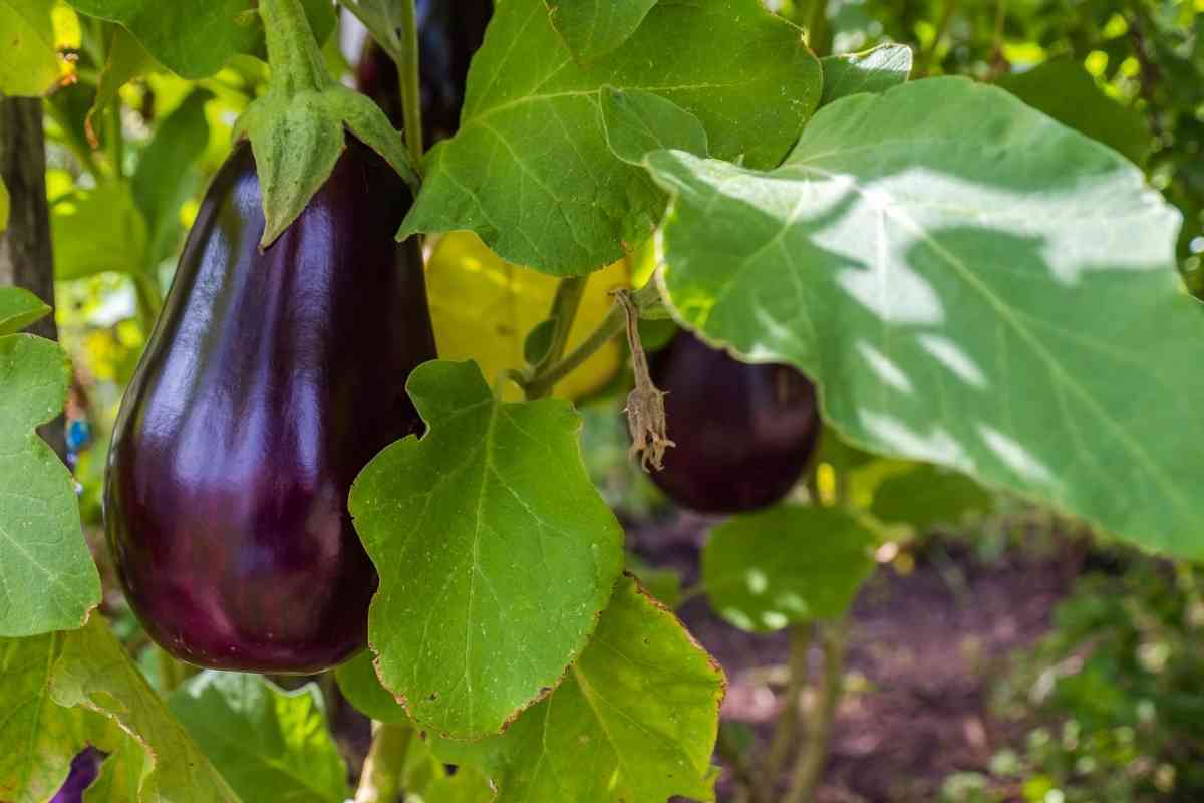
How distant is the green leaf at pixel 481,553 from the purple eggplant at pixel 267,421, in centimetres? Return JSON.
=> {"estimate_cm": 7.4}
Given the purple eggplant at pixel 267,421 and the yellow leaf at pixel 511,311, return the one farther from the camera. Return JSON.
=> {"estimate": "yellow leaf"}
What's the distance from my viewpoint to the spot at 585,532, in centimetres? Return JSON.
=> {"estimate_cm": 55.8}
